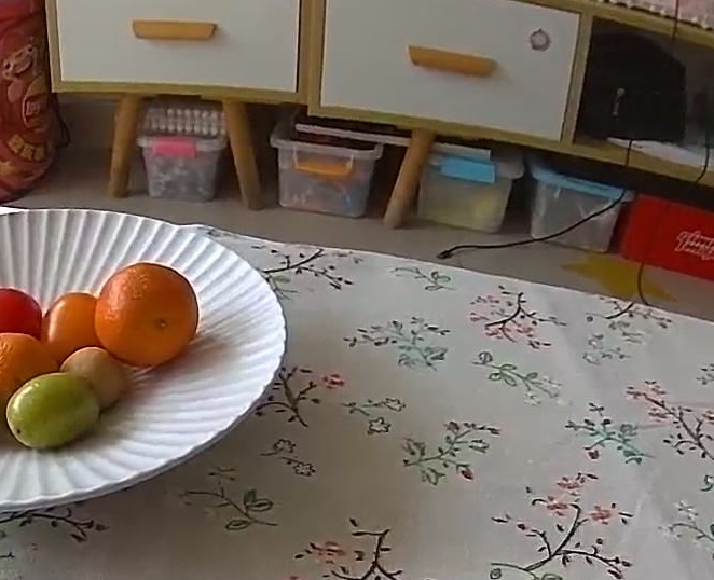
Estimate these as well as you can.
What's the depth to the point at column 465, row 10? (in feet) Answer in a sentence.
It's 3.5 feet away.
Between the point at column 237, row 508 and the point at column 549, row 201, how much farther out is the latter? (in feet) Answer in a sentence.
The point at column 549, row 201 is 3.2 feet farther back.
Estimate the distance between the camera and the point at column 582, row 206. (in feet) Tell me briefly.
4.1 feet.
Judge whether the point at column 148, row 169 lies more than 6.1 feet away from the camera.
no
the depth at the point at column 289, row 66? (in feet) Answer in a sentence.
The depth is 3.7 feet.
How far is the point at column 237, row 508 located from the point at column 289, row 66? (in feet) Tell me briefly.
3.1 feet or so.
